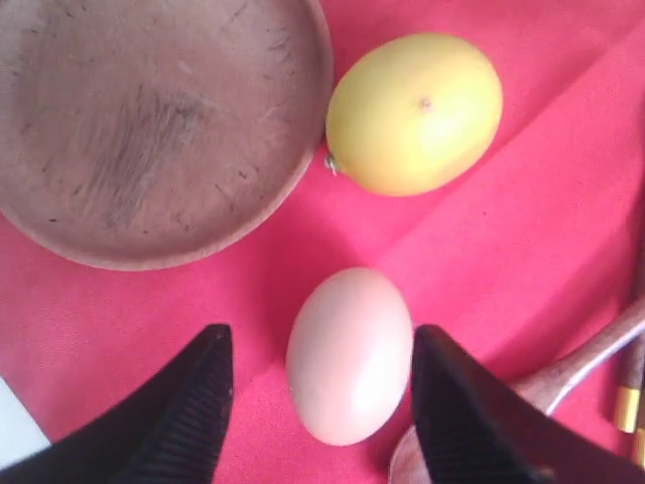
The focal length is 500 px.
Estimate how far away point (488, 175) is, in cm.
19.5
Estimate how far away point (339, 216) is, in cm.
19.8
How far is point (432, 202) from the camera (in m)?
0.196
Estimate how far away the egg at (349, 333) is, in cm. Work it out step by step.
Actual size ≈ 5.6 cm
Endpoints: (349, 268), (349, 445)
Apparent size = 445 − 268 = 177 px
Depth = focal length × actual size ÷ apparent size = 500 × 5.6 ÷ 177 = 15.8 cm
